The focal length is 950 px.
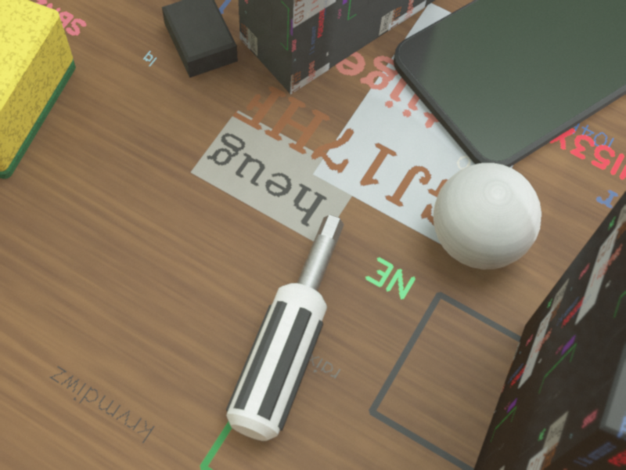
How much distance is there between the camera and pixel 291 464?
0.361 m

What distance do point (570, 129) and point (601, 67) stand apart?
3.3 cm

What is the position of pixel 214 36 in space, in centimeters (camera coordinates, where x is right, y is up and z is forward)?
(-4.4, 8.8, 42.2)

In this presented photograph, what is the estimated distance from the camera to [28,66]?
384 millimetres

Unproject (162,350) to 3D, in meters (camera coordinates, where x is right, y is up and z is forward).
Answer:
(-0.060, -0.046, 0.377)

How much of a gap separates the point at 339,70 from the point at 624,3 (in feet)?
0.457

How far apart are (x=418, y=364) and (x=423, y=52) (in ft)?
0.474

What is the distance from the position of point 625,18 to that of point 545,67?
5.0cm

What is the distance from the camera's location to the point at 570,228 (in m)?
0.407

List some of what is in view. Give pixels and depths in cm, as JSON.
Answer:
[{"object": "ball", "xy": [487, 215], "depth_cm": 36.3}, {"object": "screwdriver", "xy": [283, 345], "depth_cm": 35.8}, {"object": "block", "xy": [199, 35], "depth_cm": 42.2}]

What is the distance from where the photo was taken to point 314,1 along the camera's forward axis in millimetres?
378

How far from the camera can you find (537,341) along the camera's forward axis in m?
0.332

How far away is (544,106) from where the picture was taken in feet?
1.386

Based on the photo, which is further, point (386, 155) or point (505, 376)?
point (386, 155)

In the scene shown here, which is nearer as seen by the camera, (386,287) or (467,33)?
(386,287)

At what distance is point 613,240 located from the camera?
26.3 centimetres

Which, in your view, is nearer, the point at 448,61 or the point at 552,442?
the point at 552,442

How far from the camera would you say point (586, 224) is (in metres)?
0.408
